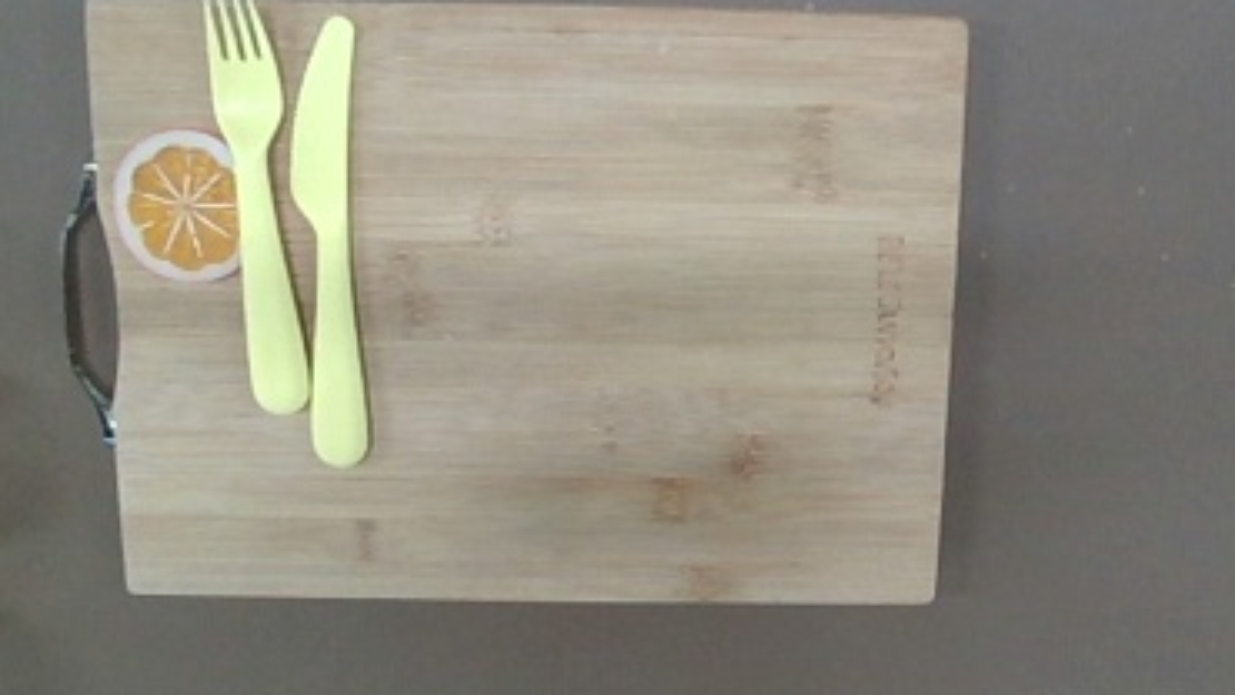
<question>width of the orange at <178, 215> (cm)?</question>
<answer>4.6 centimeters</answer>
